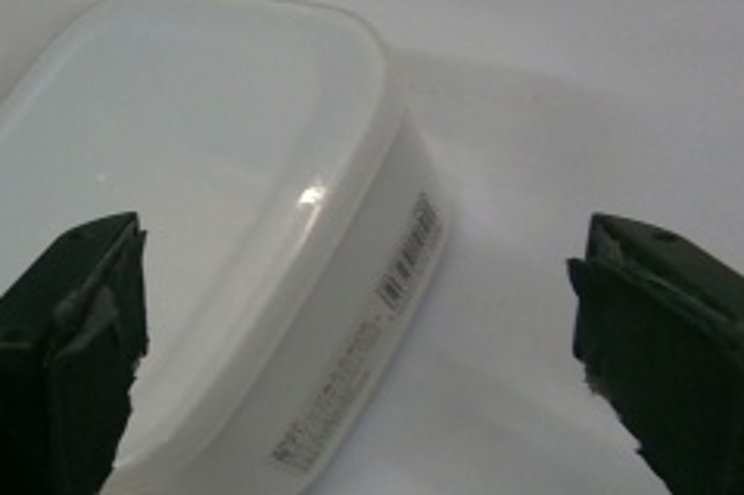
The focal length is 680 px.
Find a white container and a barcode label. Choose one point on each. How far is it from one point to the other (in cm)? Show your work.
White container: pixel (200, 113), depth ≈ 15.5 cm
Barcode label: pixel (312, 431), depth ≈ 16.4 cm
Offset across the image ≈ 8.0 cm
Depth offset = 16.4 − 15.5 = 0.9 cm
Total distance = √(offset across the image² + depth offset²) = √(8.0² + 0.9²) = 8.1 cm
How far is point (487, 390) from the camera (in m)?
0.164
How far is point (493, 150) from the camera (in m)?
0.196
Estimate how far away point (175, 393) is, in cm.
12.2
